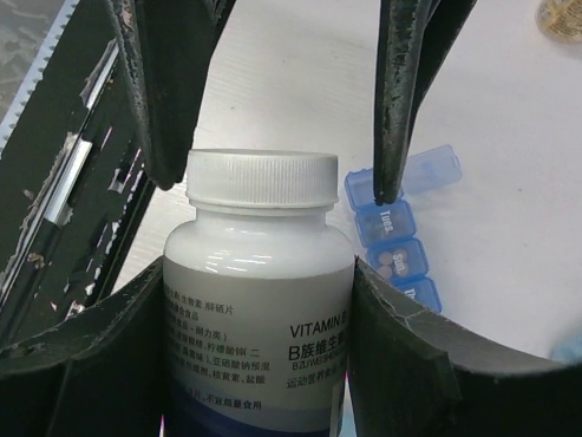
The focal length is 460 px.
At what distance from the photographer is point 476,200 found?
1.181ft

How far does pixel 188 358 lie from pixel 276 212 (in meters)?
0.040

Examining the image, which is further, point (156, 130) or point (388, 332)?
point (156, 130)

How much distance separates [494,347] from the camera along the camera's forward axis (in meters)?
0.080

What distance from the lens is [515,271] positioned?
1.144ft

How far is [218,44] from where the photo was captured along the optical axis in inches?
15.18

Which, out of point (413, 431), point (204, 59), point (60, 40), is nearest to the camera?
point (413, 431)

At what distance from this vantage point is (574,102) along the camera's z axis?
382 mm

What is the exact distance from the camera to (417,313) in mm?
98

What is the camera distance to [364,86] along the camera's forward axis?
37.9 centimetres

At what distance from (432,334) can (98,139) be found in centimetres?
33.8

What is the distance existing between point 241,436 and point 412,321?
4.6 centimetres

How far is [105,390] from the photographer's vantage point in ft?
0.254

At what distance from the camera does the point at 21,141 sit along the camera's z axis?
0.354 metres

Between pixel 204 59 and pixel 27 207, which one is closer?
pixel 204 59

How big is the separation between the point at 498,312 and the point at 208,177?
0.301m

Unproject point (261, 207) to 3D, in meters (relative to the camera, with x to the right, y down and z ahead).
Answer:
(-0.007, -0.002, 0.099)

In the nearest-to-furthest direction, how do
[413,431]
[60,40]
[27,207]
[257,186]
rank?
1. [413,431]
2. [257,186]
3. [27,207]
4. [60,40]

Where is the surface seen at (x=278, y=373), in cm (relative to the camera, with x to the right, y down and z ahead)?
(-0.3, 3.4, 10.2)

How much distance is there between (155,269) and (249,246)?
0.039 meters

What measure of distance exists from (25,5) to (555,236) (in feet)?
1.563

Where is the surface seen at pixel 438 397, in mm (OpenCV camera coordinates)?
(21, 25, 67)
